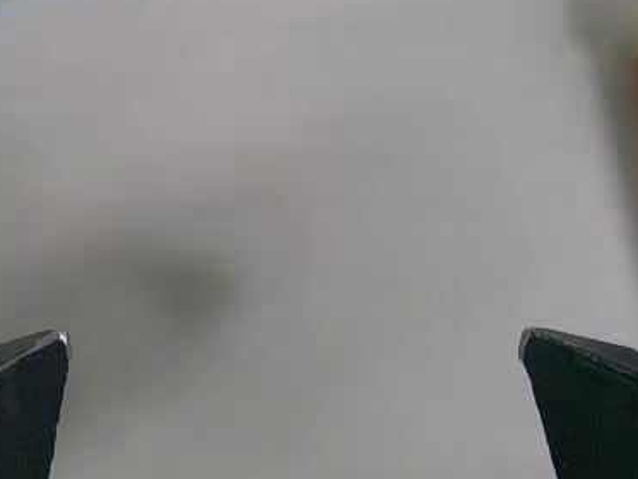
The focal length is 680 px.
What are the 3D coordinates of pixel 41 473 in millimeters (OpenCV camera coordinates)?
(-36, 31, 84)

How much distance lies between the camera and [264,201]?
0.498ft

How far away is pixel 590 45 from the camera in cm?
18.1

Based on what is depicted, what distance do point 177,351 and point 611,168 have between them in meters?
0.115

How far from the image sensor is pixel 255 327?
0.473ft

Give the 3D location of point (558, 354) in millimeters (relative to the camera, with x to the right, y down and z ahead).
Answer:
(32, 16, 94)

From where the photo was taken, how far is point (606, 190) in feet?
0.574

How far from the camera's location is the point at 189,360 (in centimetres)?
13.7

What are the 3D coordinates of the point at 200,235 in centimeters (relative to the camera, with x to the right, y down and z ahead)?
(-2.6, -0.1, 14.7)

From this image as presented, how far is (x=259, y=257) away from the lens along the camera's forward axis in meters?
0.149

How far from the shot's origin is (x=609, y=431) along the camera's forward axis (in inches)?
3.20

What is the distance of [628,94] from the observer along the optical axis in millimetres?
185

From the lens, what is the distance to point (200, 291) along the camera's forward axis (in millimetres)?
143
